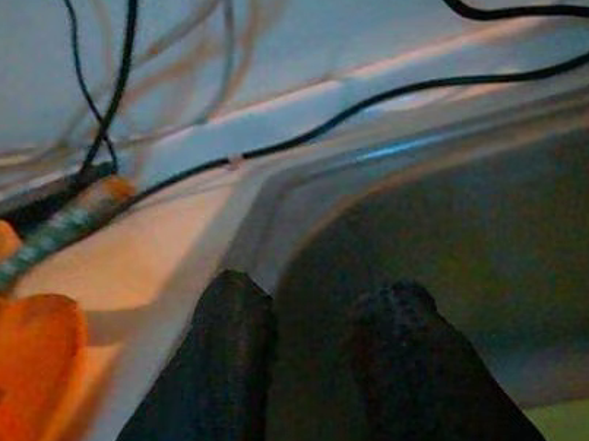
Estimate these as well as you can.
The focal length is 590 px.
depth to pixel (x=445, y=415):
6.7 centimeters
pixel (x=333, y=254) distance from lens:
30.1 centimeters
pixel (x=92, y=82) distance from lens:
44.4 centimeters
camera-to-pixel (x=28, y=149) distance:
48.0 centimeters
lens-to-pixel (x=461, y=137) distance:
33.0 centimeters
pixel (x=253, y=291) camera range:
9.8 centimeters
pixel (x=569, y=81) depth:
34.3 centimeters
